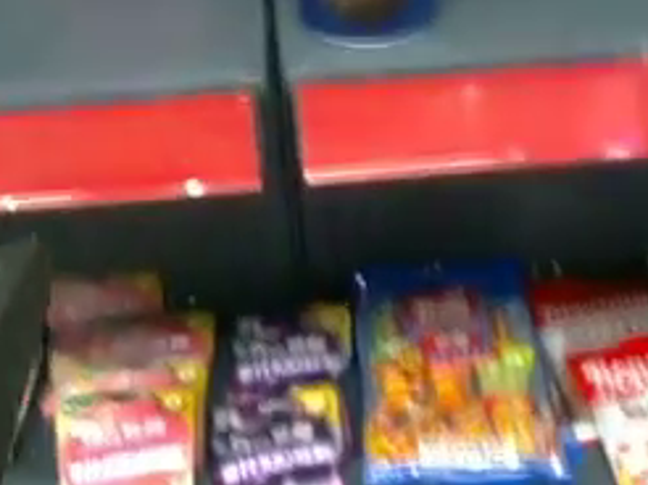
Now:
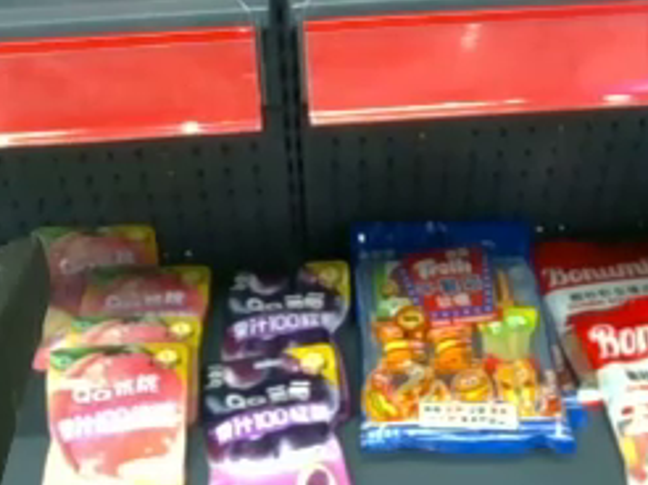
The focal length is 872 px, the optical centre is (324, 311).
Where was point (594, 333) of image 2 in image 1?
[589, 371]
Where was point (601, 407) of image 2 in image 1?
[599, 444]
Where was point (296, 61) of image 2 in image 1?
[292, 124]
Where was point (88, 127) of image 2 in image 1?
[97, 190]
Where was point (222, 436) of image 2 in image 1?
[228, 478]
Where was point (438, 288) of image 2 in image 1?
[437, 330]
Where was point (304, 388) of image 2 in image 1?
[307, 430]
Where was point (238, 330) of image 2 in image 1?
[243, 374]
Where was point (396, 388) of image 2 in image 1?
[398, 428]
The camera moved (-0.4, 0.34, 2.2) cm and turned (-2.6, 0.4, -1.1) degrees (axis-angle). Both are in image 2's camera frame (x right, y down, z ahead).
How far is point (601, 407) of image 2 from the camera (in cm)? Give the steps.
Match in image 1: (599, 444)
Lens distortion: small
With the camera's turn undone = (599, 444) rotated by (2.6, -0.4, 1.1) degrees = (588, 409)
Parallax in x = 588 - 601 = -13 px
Pixels from centre = 588 - 324 = 264 px
Depth = (focal length · move right - pixels from centre · move ahead) / parallax = (872 · (-0.4) - 264 · 2.2) / (-13) = (-348.8 - 580.8) / (-13) = -929.6 / (-13) = 71.5 cm
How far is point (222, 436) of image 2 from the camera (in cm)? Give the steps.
Match in image 1: (228, 478)
Lens distortion: small
With the camera's turn undone = (228, 478) rotated by (2.6, -0.4, 1.1) degrees = (220, 436)
Parallax in x = 220 - 222 = -2 px, too small to triangulate
Depth ≈ 70.2 cm
